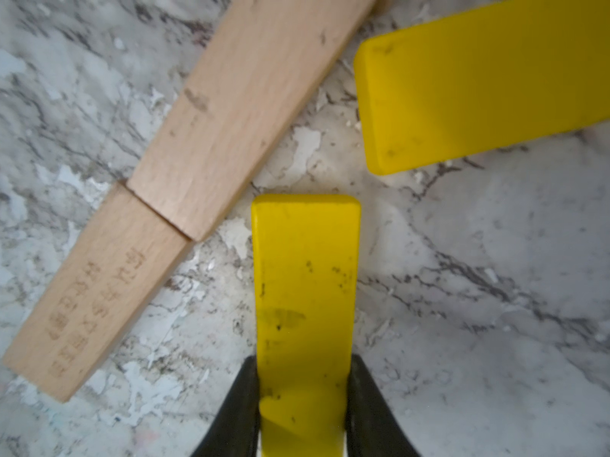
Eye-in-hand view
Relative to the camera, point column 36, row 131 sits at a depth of eight centimetres.
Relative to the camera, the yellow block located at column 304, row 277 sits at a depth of seven centimetres.
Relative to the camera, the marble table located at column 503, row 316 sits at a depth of nine centimetres.
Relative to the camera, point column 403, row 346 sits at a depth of ten centimetres.
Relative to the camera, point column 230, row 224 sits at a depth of eight centimetres.
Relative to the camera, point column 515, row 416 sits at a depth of ten centimetres.
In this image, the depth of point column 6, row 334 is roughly ten centimetres.
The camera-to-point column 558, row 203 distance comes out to eight centimetres.
